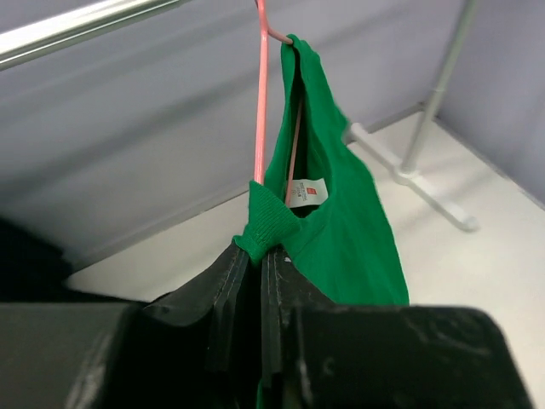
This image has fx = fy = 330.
The surface at (134, 37) is how far from the camera? Don't use digits.
forty-six centimetres
Report the depth value at the surface at (98, 62). Don't use digits.
forty-six centimetres
what depth is the surface at (195, 72) at
Don't use digits.
fifty-four centimetres
At what distance from the camera does the surface at (486, 193) appear? Don't use digits.
seventy-four centimetres
